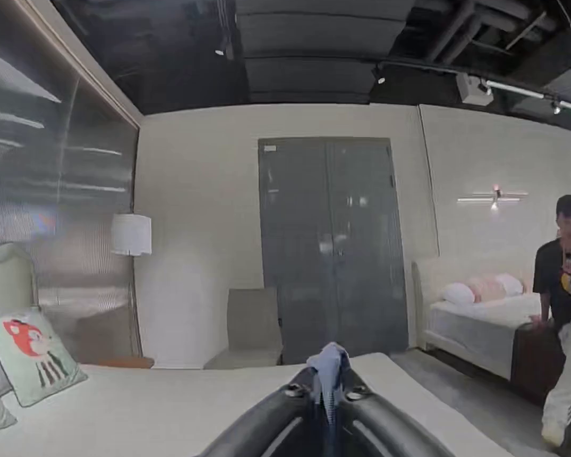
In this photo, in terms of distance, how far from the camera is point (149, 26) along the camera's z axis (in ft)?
9.268

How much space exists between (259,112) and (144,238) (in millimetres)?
1792

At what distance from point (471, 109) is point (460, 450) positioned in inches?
157.48

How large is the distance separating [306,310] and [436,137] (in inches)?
96.20

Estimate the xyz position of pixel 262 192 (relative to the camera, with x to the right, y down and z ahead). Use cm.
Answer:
(-24.0, -36.0, 304.4)

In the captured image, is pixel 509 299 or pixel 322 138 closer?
pixel 509 299

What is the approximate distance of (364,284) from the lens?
115.30 inches

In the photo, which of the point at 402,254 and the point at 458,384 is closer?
the point at 458,384

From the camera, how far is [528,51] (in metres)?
2.656

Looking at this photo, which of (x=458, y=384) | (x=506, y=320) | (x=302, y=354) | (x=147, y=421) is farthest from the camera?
(x=302, y=354)

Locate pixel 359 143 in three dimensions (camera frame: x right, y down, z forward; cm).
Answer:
(78.4, -92.6, 312.0)

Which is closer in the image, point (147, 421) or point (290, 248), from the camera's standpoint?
point (147, 421)

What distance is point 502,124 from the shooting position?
10.406 ft

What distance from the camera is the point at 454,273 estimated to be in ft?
8.825

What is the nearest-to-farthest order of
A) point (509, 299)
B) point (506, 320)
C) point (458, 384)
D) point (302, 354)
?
1. point (506, 320)
2. point (458, 384)
3. point (509, 299)
4. point (302, 354)

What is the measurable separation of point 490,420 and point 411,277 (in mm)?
1854

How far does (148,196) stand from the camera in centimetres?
303.6

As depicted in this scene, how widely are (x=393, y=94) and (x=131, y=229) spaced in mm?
3100

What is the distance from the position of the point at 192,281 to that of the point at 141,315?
67.2 centimetres

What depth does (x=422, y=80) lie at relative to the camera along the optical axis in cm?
325.9

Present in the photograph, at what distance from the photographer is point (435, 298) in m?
2.634

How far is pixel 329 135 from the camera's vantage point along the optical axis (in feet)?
10.270

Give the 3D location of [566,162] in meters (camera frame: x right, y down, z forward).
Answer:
(4.156, -1.074, 3.113)
